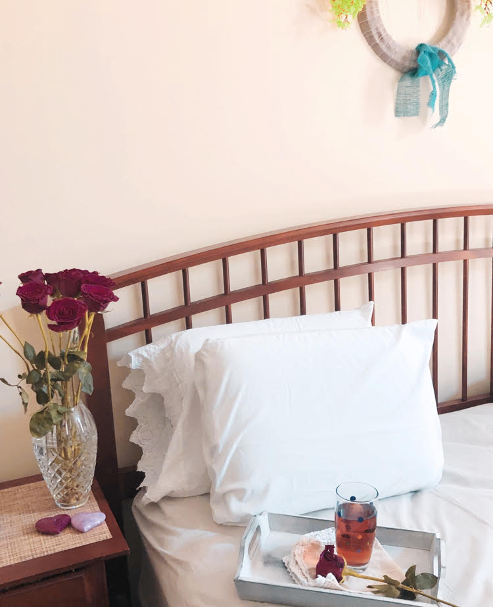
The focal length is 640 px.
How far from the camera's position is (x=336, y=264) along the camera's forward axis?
1.79 meters

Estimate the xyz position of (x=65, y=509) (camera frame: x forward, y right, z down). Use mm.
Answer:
(1356, -382, 435)

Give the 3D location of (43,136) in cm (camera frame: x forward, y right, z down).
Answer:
(146, -46, -38)

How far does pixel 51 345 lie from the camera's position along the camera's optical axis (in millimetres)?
1494

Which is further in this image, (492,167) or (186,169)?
(492,167)

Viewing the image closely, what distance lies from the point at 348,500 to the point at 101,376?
2.27 feet

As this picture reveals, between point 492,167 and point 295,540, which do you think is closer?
point 295,540

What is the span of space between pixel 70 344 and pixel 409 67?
119 cm

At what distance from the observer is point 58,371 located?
4.25ft

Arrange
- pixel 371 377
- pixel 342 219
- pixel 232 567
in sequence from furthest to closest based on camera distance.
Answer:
pixel 342 219 > pixel 371 377 > pixel 232 567

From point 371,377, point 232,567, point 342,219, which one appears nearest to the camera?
point 232,567

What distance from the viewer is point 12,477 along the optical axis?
1572mm

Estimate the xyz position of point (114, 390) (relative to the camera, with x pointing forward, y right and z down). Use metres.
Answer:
(1.62, -0.33, 0.22)

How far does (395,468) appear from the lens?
140cm

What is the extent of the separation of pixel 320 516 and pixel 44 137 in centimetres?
104

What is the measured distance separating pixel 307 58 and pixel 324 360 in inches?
32.6

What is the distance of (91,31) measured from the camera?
4.83ft

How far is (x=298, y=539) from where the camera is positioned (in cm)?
125

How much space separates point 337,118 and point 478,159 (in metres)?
0.51

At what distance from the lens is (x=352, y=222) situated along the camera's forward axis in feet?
5.76

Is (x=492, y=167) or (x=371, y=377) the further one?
(x=492, y=167)

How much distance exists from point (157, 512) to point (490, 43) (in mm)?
1610

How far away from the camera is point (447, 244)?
200 cm
